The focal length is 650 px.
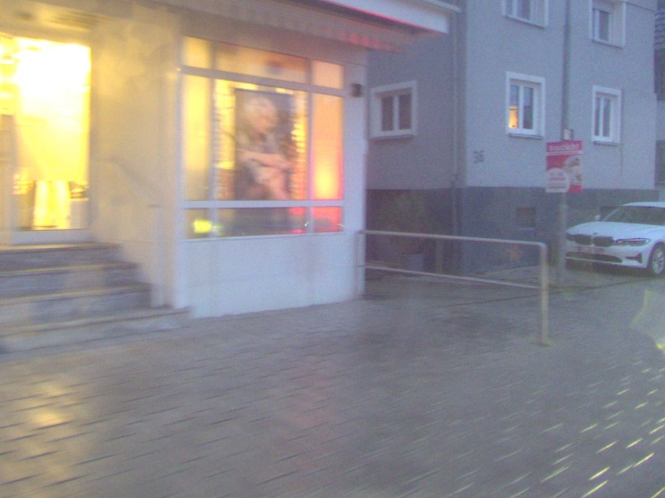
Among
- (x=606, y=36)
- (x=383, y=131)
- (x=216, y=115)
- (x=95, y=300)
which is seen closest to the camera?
(x=95, y=300)

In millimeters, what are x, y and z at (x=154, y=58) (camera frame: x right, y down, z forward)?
(-1798, -1854, 6316)

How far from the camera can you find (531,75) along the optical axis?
1461cm

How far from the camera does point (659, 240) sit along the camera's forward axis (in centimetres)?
1373

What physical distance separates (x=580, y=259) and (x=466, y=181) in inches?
111

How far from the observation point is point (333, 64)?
8.18 metres

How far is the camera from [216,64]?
6.74 m

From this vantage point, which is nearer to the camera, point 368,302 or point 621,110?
point 368,302

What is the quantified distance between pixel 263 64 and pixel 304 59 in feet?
2.28

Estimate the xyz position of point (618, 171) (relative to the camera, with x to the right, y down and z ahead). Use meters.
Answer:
(6.81, -1.84, 17.10)

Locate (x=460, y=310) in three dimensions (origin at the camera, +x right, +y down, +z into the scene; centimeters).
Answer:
(153, 72, 847)

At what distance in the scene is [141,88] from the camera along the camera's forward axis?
6411 millimetres

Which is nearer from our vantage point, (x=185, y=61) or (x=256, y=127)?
(x=185, y=61)

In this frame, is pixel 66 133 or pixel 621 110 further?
pixel 621 110

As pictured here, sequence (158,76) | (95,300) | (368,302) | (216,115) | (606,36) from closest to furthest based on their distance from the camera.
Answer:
(95,300) → (158,76) → (216,115) → (368,302) → (606,36)

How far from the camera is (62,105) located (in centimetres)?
655

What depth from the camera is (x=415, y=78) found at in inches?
563

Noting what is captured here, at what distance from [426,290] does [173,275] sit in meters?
5.70

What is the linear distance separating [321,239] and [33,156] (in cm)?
347

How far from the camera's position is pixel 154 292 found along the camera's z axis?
633cm

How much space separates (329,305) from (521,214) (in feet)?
26.0

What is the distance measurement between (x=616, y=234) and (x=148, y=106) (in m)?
10.6

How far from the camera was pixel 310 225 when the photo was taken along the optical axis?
792 centimetres
